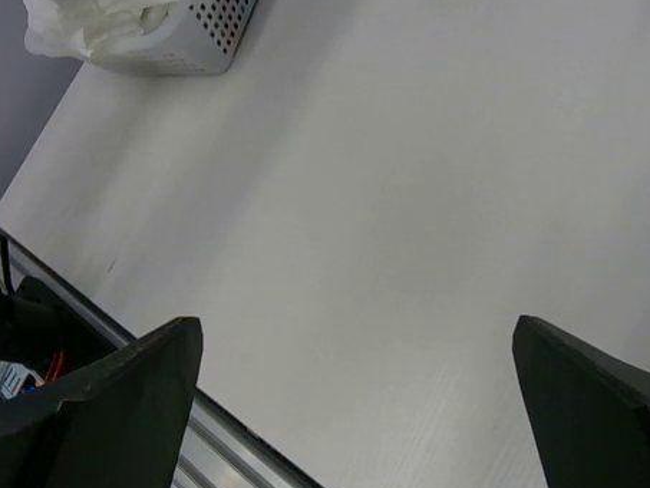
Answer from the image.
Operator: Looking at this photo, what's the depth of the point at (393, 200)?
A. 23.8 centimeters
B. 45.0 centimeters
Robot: B.
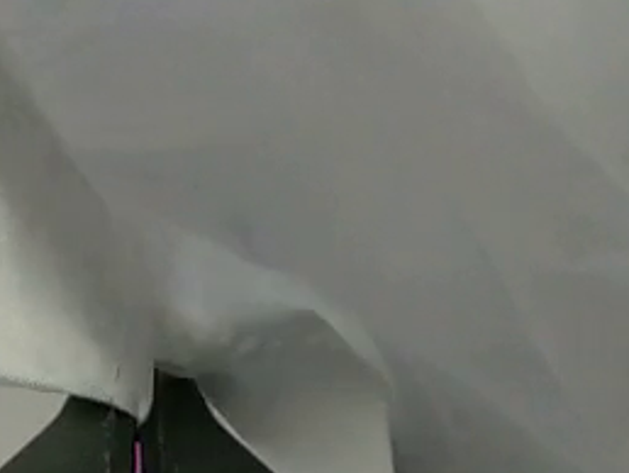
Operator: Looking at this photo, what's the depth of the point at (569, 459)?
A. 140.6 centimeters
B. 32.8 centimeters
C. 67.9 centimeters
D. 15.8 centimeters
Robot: B.
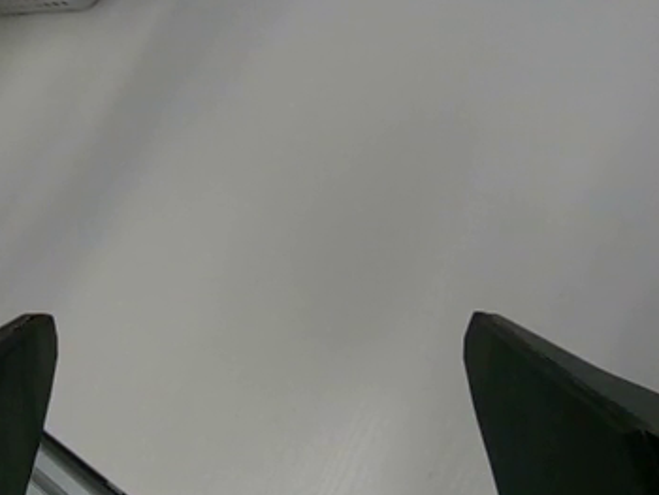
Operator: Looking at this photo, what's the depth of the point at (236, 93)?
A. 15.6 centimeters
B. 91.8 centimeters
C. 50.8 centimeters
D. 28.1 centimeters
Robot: C.
